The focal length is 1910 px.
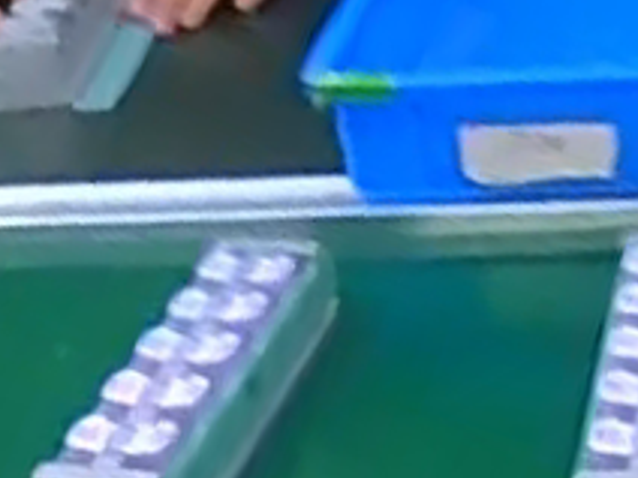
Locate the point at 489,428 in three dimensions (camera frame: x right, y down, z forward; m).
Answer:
(0.103, 0.115, 1.153)

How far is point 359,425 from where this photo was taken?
46.10 inches

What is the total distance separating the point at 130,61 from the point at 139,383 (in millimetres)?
430

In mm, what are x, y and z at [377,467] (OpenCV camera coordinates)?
(36, 140, 1174)

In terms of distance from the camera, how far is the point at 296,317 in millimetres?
900

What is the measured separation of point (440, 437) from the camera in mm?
1163

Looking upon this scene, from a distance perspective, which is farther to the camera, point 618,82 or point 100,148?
point 100,148

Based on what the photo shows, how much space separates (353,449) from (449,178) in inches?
9.32

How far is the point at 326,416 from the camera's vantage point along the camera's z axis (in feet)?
3.844

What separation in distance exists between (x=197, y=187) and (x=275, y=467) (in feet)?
0.705

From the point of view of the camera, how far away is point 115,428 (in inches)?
31.67

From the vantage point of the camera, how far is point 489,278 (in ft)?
3.730

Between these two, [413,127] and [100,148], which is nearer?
[413,127]

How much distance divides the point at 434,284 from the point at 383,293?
32 millimetres

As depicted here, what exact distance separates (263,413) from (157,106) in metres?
0.455

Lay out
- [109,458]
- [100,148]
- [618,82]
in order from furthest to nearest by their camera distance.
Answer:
[100,148] → [618,82] → [109,458]

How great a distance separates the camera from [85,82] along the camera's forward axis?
119.1 cm

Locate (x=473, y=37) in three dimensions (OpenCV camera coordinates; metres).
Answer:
(0.094, -0.123, 1.156)

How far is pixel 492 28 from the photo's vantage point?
116.6 centimetres

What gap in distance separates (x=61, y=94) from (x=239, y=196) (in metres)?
0.198

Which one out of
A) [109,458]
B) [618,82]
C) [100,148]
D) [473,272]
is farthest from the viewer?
[100,148]

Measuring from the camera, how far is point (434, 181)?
3.301 ft

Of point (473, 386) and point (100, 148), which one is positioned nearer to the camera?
point (473, 386)
